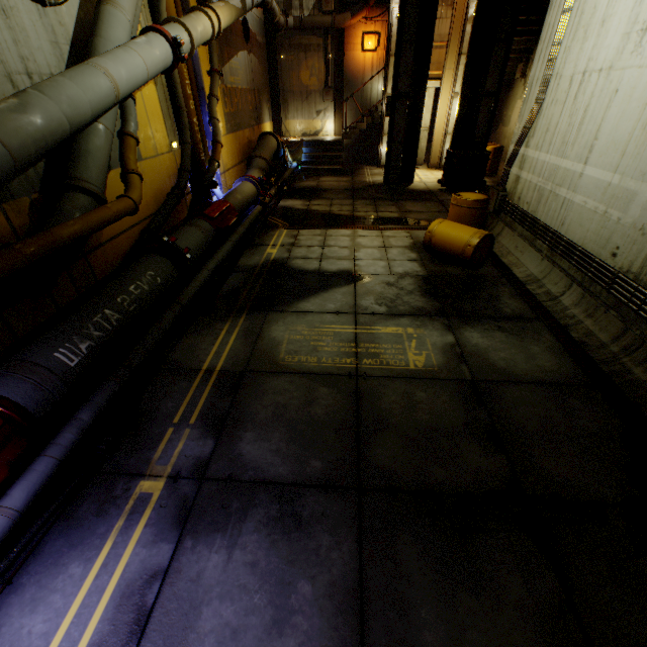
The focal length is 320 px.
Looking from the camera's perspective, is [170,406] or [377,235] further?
[377,235]

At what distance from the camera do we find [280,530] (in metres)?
2.74

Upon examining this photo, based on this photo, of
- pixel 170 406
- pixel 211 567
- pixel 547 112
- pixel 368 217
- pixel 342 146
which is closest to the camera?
pixel 211 567

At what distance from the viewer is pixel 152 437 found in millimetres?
3512

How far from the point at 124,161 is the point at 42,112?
2.04 metres

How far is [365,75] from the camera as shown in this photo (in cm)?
1669

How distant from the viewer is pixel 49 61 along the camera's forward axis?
15.1 ft

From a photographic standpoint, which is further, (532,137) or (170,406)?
(532,137)

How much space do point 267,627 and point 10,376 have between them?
10.8 ft

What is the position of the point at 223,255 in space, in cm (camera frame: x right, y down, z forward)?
(-214, -147, 696)

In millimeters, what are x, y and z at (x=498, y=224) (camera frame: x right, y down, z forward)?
(4426, -2487, 8164)

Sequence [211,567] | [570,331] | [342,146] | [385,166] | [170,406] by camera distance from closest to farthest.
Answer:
[211,567] < [170,406] < [570,331] < [385,166] < [342,146]

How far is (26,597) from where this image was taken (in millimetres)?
2387

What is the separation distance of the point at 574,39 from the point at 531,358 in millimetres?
5716

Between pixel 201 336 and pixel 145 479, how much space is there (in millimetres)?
2297

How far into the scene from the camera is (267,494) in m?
2.99

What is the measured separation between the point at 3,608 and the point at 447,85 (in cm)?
1941

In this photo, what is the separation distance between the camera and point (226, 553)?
2607 mm

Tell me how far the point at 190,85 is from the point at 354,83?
37.0 ft

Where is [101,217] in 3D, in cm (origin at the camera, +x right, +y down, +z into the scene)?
(-292, -139, 425)

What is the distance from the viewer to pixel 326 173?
615 inches

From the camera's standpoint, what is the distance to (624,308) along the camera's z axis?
446 cm

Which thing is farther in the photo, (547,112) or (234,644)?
(547,112)
